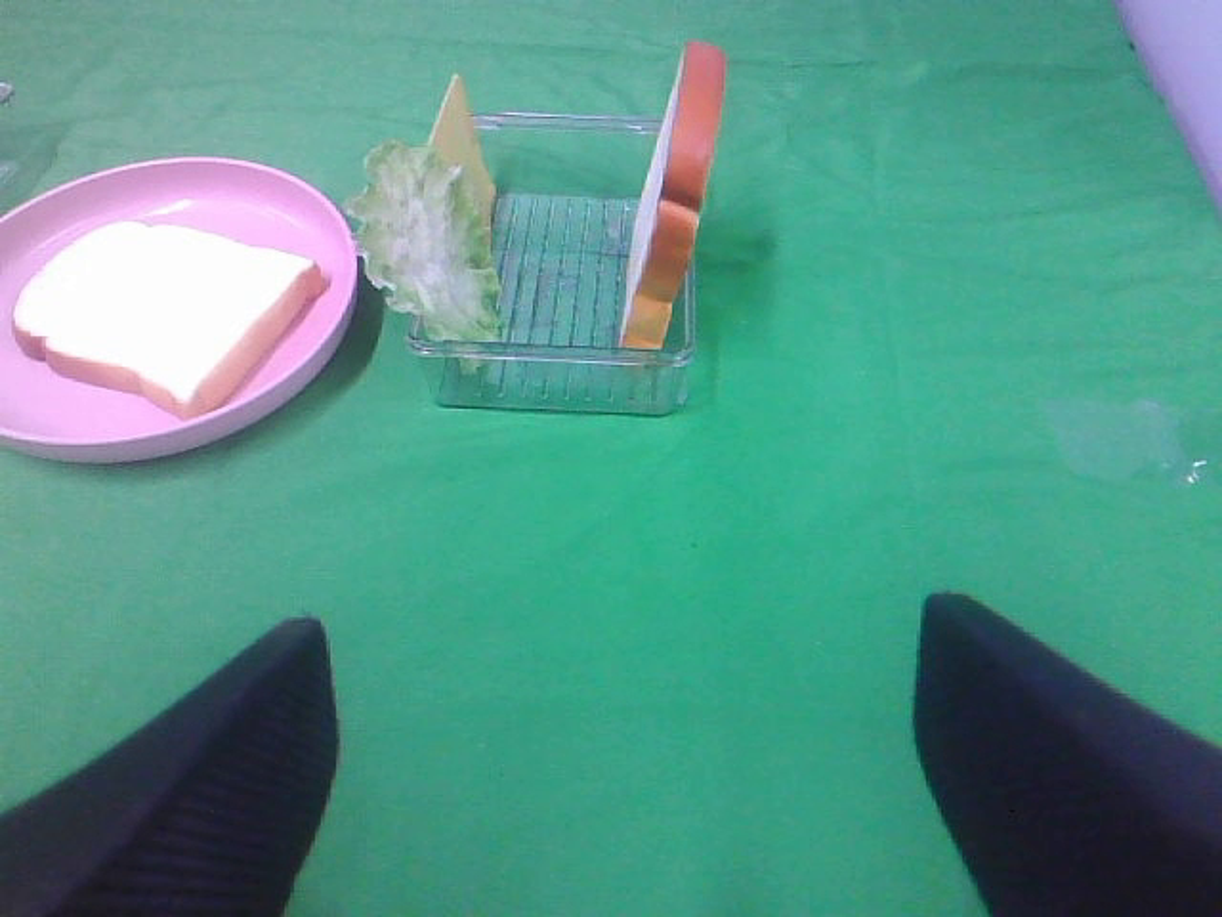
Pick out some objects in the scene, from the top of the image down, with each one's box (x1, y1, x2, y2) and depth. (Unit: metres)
white bread slice: [621, 42, 726, 350], 0.410 m
yellow cheese slice: [430, 75, 496, 229], 0.509 m
green lettuce leaf: [346, 139, 502, 340], 0.446 m
pink plate: [0, 159, 357, 462], 0.453 m
white bread slice: [13, 222, 327, 418], 0.469 m

